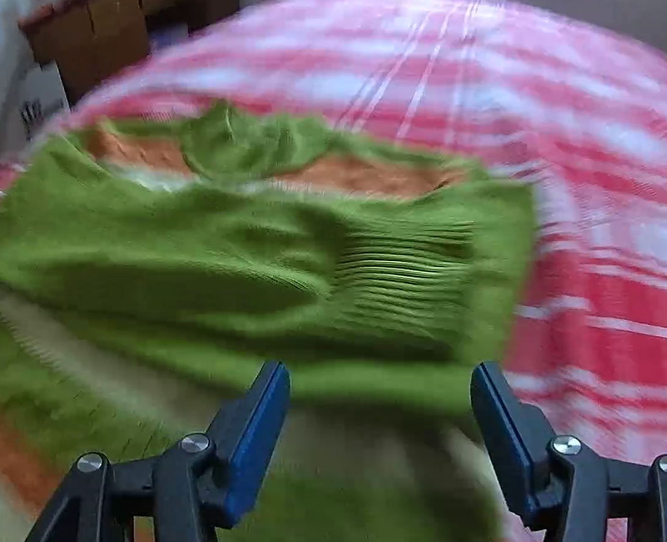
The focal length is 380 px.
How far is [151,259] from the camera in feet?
0.614

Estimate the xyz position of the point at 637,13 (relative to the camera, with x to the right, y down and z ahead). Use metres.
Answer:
(1.475, -1.322, 1.099)

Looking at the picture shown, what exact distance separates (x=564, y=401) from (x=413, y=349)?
0.253 feet

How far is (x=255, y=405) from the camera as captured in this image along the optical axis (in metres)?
0.093

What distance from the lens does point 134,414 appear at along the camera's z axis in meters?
0.152

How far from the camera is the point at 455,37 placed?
0.534 m

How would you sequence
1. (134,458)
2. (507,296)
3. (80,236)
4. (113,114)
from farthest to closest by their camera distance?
(113,114) > (80,236) > (507,296) > (134,458)

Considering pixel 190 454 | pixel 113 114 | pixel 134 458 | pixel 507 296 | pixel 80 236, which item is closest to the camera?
pixel 190 454

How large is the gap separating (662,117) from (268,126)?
55.1cm

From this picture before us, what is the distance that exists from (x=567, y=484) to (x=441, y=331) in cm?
9.7

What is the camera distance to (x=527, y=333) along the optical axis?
0.174m

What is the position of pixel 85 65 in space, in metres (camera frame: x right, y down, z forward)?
(-1.079, -0.849, 1.175)

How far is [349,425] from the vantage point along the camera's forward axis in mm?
147

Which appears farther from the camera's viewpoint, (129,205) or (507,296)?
(129,205)

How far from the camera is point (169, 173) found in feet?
0.947

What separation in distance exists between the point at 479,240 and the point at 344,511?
0.477ft

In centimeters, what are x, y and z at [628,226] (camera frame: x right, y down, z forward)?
(22.2, -3.5, 22.2)

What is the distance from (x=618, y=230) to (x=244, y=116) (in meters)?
0.339

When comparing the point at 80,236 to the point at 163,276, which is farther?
the point at 80,236

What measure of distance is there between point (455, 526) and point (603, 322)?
0.461ft

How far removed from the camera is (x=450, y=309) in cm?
15.8

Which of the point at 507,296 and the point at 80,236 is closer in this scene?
the point at 507,296

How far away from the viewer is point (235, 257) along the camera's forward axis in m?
0.201
